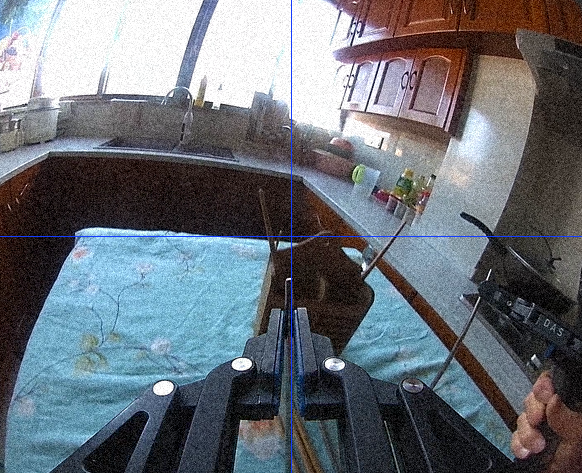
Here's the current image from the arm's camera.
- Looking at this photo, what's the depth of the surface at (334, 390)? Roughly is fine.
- about 0.07m
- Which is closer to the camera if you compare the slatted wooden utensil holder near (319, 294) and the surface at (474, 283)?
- the slatted wooden utensil holder near (319, 294)
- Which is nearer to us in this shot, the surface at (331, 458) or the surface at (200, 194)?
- the surface at (331, 458)
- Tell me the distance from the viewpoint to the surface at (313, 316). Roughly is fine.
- about 0.33m
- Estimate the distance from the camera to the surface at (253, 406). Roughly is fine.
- about 0.06m
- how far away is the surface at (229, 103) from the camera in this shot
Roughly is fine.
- about 1.65m
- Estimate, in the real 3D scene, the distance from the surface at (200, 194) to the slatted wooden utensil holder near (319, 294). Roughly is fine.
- about 1.07m
